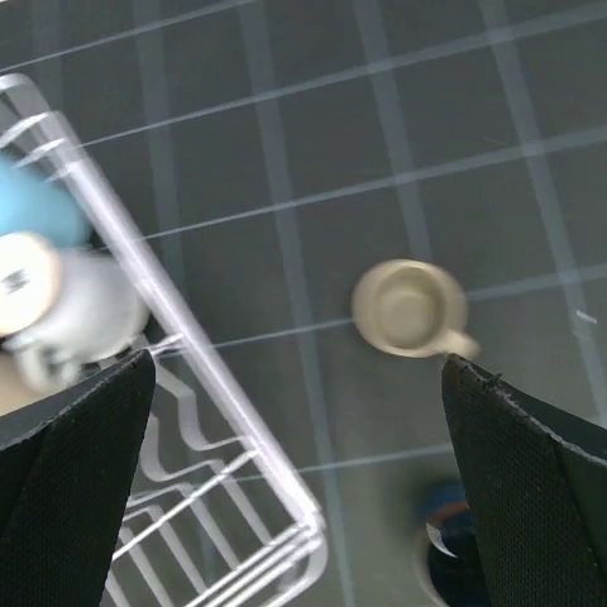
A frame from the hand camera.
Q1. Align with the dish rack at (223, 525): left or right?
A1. Left.

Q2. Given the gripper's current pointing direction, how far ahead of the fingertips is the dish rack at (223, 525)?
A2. 0.032 meters or so.

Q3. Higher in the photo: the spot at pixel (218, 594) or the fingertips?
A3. The fingertips are higher in the photo.

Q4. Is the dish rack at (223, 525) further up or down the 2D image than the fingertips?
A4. In the 2D image, the dish rack at (223, 525) appears further down.

